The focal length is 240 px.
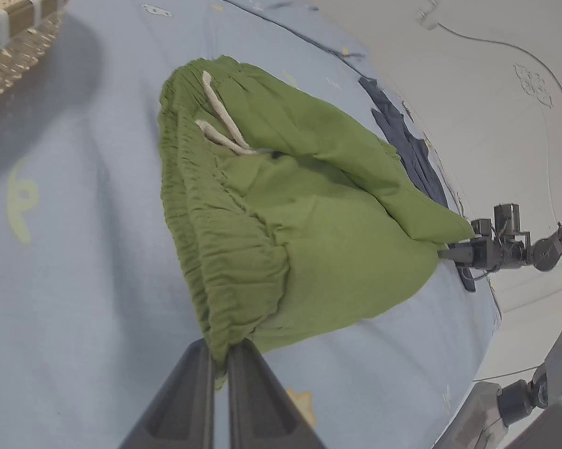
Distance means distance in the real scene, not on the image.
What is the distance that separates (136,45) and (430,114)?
1236 millimetres

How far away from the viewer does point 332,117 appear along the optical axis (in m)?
0.214

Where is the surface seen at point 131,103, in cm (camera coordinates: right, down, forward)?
(-11.5, -9.9, 15.6)

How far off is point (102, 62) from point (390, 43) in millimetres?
1543

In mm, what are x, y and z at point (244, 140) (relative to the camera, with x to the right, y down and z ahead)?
(-27, -67, 186)

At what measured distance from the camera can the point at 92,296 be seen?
9.4cm

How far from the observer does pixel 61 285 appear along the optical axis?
85mm

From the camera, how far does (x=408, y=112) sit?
107.5cm

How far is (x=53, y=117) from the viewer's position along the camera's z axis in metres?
0.108

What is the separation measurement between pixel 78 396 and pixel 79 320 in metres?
0.038

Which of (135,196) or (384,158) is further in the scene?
(384,158)

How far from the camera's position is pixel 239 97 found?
0.177 meters

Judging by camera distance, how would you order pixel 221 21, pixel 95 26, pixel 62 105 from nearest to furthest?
pixel 62 105
pixel 95 26
pixel 221 21

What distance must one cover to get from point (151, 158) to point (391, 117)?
2.398 feet

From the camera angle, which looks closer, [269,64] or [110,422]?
[110,422]

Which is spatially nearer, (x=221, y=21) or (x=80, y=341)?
(x=80, y=341)

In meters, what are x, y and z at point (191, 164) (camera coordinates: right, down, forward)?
(-0.046, -0.032, 0.119)

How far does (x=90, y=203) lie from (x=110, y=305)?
6.0 cm

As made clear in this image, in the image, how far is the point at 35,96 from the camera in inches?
4.01

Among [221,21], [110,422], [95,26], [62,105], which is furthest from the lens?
[221,21]

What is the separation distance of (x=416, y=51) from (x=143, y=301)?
152.5 centimetres

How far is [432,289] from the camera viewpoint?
372mm

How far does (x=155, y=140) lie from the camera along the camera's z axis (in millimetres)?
158
